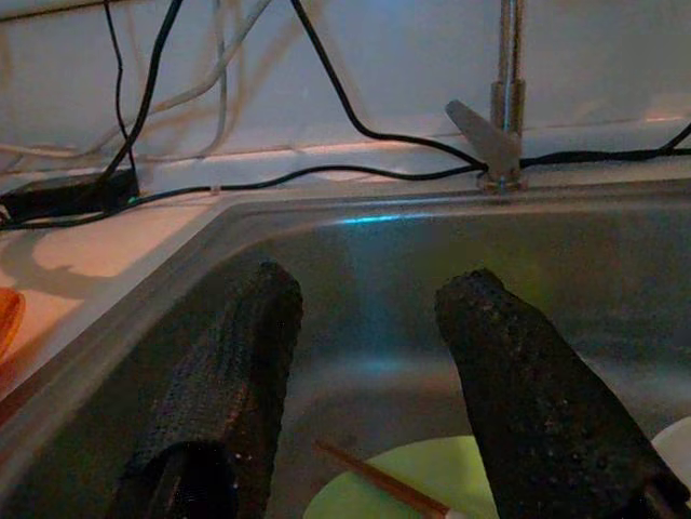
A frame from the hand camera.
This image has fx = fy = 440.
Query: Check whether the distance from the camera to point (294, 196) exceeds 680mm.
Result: Nope
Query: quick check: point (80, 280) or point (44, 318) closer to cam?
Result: Point (44, 318)
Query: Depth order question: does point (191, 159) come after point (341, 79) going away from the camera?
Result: Yep
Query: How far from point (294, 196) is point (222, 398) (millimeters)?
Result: 367mm
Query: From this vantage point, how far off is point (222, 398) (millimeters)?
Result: 62mm
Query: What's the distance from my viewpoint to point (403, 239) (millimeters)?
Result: 362mm
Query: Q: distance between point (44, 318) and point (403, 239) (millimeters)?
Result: 262mm
